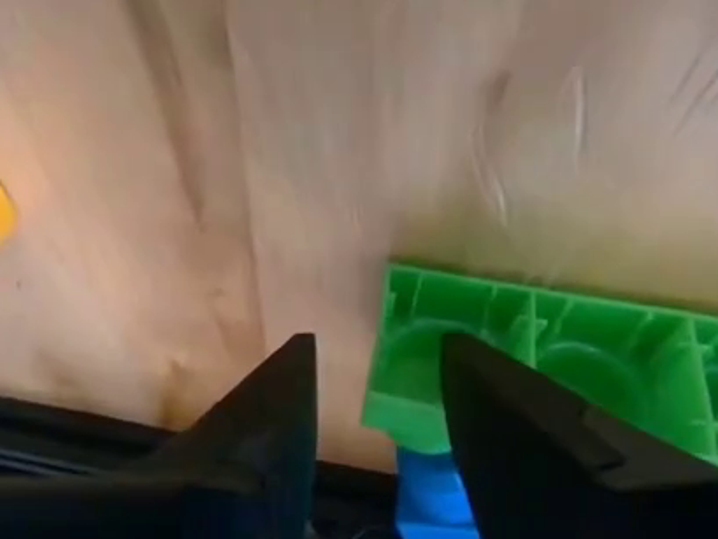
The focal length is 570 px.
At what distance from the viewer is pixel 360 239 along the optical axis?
0.128 m

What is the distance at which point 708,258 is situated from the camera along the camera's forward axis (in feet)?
0.375

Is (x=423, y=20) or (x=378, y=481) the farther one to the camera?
(x=378, y=481)

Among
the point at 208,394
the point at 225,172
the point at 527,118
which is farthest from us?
the point at 208,394

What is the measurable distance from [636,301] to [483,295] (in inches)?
1.30

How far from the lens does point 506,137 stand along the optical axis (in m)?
0.103

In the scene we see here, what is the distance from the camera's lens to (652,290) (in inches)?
4.86

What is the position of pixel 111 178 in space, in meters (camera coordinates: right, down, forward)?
(-0.056, -0.021, 0.126)

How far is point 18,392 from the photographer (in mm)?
213

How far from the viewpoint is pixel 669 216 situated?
0.109 m

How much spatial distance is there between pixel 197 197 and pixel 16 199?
0.049 m

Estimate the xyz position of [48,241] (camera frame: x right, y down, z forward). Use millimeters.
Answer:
(-82, -7, 145)

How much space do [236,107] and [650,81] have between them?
7.0 cm

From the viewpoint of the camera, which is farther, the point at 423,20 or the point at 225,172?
the point at 225,172

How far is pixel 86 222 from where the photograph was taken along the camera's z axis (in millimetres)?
138

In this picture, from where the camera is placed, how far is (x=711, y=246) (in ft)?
0.368

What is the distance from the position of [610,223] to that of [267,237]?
0.236 feet

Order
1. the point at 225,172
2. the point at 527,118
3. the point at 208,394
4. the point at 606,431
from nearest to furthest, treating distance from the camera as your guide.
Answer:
the point at 606,431
the point at 527,118
the point at 225,172
the point at 208,394

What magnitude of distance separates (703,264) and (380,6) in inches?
3.15

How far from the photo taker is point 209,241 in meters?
0.136

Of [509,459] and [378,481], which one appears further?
[378,481]

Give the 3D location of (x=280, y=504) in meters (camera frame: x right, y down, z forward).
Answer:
(-0.009, 0.028, 0.067)

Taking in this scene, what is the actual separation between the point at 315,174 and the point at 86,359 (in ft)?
0.391
